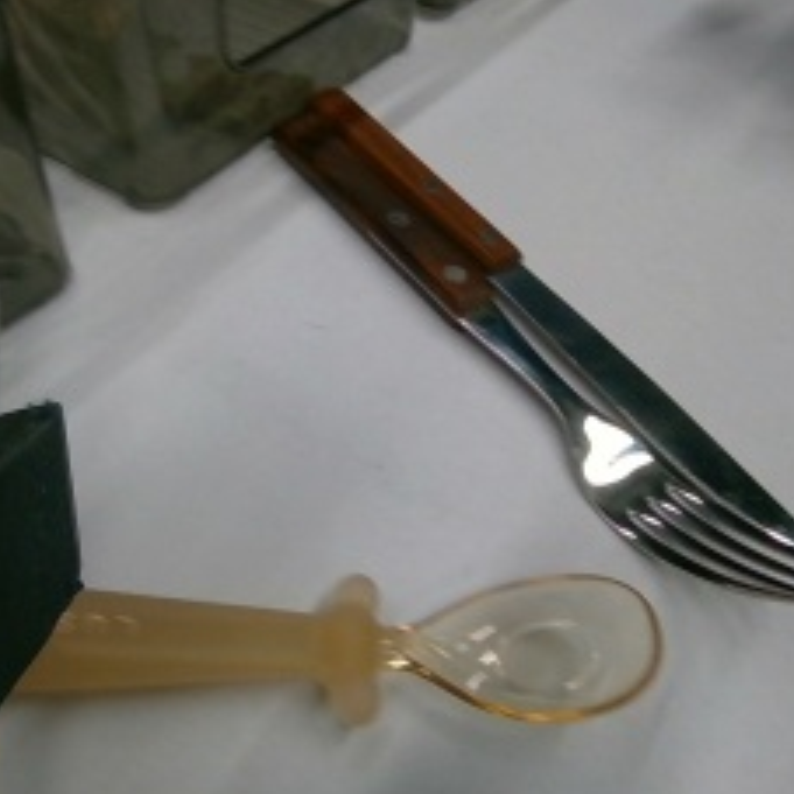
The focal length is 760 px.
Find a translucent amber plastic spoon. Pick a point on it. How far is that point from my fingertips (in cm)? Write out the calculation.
Where the fingertips would meet: pixel (439, 431), depth: about 11.4 cm
Translucent amber plastic spoon: pixel (540, 652), depth: about 14.9 cm
Forward = object depth - fingertip depth = 14.9 - 11.4 = 3.5 cm
Right of the fingertips: about 2.3 cm
Down from the fingertips: about 4.6 cm
Distance = sqrt(forward^2 + right^2 + down^2) = sqrt(3.5^2 + 2.3^2 + 4.6^2) = 6.2 cm
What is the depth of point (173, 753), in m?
0.134
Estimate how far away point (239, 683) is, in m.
0.142
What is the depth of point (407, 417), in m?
0.186
